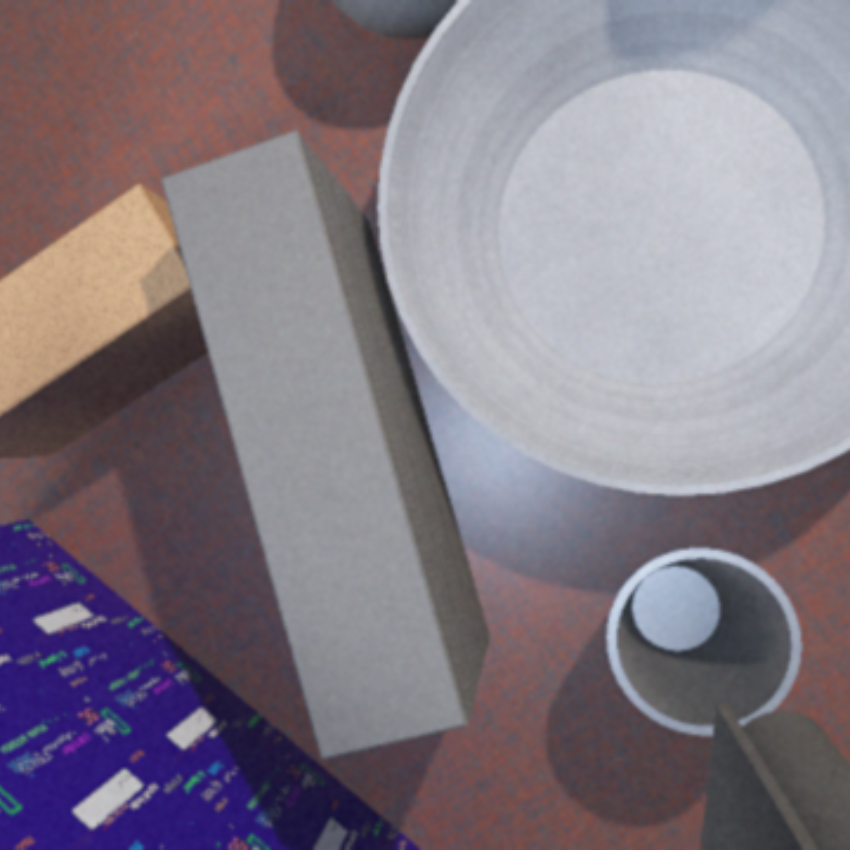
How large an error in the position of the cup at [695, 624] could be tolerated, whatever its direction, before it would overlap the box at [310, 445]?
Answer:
3.6 cm
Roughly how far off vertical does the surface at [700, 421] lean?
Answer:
41 deg
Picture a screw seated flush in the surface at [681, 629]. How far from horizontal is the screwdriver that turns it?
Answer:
90 deg
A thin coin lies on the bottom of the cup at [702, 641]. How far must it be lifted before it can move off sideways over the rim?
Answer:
4.8 cm
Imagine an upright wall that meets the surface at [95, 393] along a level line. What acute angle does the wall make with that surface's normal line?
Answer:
90 deg
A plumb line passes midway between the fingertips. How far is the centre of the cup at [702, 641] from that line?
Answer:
7.2 cm
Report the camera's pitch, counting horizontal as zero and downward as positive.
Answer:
83 deg
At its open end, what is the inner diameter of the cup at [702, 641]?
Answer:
4.6 cm
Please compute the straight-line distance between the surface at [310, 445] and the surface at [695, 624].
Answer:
15.3 cm
